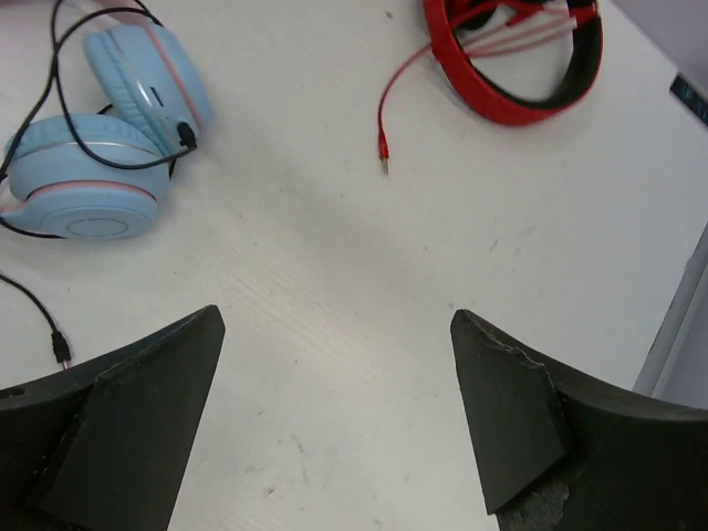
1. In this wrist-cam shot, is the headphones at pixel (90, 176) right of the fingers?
Nope
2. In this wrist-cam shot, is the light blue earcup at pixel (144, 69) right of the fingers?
Nope
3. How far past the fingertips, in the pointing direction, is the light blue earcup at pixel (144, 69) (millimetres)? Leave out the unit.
168
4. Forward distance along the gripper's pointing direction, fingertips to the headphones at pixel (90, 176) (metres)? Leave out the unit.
0.105
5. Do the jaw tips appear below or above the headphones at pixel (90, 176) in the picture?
Below
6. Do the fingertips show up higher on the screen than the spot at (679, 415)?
Yep
